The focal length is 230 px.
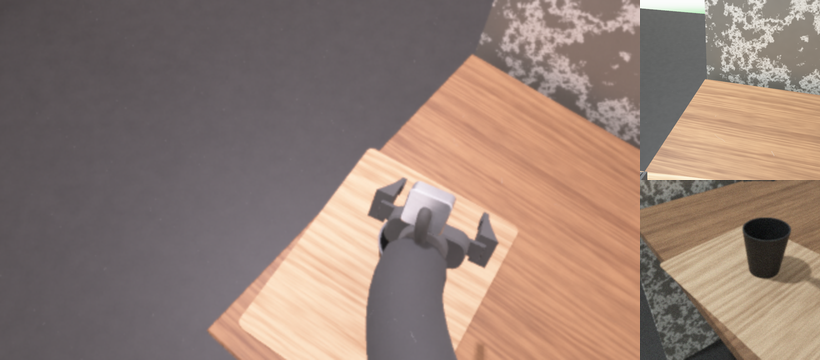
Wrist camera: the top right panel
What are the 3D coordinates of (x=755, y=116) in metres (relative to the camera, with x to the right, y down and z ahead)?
(0.054, 0.056, 0.492)

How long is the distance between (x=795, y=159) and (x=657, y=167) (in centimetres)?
23.0

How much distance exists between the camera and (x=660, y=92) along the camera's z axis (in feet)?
7.242

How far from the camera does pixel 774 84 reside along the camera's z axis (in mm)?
635

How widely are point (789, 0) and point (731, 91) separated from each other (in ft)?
0.808

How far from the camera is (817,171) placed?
37.7 cm

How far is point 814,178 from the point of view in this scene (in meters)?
0.364

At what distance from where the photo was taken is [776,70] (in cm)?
61.2

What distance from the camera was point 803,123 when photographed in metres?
0.476

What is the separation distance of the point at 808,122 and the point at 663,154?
29.2 cm

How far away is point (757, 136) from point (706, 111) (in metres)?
0.127

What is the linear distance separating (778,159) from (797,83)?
10.95 inches

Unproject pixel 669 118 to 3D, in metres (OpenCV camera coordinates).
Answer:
(-0.491, 0.233, 1.882)

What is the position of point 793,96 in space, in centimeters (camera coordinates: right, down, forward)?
(15.4, 1.6, 56.0)

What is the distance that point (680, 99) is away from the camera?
211.8 centimetres

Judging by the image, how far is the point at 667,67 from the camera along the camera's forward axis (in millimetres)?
2637

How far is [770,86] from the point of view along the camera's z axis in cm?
64.2
